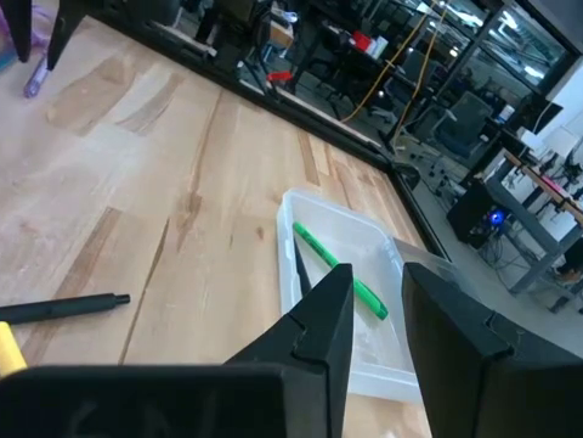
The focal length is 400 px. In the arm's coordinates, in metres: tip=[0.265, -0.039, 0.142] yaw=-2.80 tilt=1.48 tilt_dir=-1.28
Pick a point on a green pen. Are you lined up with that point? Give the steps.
Green pen: at (366, 293)
Where the gripper would land, going straight down: below the picture
Gap right in the picture ≈ 0.090 m
Gap up in the picture ≈ 0.218 m
Picture right, in the arm's axes = (cos(yaw), sin(yaw)) = (cos(-2.80), sin(-2.80)) = (-0.942, -0.335)
Picture up, in the arm's axes = (-sin(yaw), cos(yaw)) = (0.335, -0.942)
Move = gap right × picture right + gap up × picture up = 0.090 × (-0.942, -0.335) + 0.218 × (0.335, -0.942) = (-0.012, -0.236) m
Target = tip + move = (0.265, -0.039) + (-0.012, -0.236) = (0.253, -0.275) m
Distance to move = √((-0.012)² + (-0.236)²) = 0.236 m
Lined up (within 0.02 m)? 0.236 ≥ 0.02, so no
